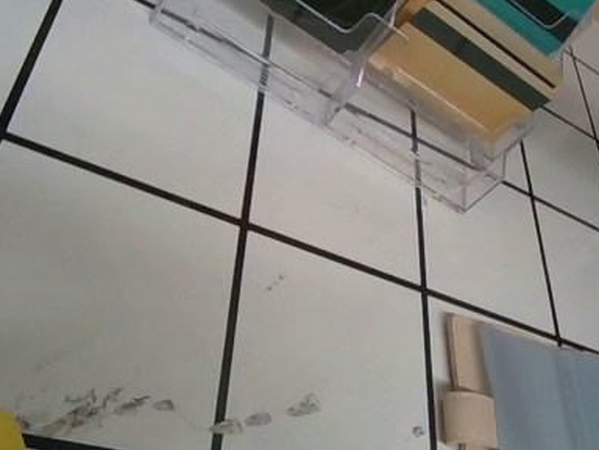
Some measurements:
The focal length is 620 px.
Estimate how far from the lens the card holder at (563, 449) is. 29.3 cm
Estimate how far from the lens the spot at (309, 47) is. 32.6 cm
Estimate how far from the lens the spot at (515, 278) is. 34.8 cm
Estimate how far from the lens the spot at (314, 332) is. 25.6 cm
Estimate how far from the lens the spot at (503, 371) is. 28.9 cm
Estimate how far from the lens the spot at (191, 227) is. 24.8 cm
